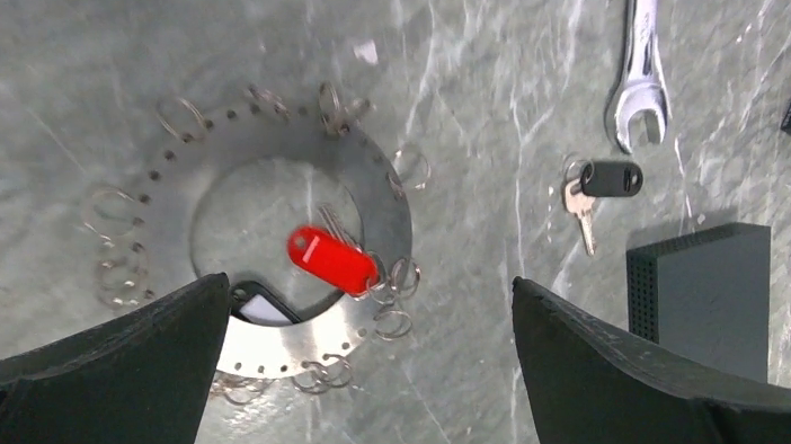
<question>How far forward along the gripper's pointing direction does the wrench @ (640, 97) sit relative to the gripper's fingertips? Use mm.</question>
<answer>171 mm</answer>
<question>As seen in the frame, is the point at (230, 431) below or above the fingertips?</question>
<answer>Below</answer>
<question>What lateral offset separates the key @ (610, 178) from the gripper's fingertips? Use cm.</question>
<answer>Right: 14.5 cm</answer>
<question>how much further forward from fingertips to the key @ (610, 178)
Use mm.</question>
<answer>139 mm</answer>
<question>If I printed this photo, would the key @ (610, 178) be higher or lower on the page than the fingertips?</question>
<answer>Higher</answer>
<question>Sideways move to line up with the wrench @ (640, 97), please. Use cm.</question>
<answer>Right: 15.9 cm</answer>
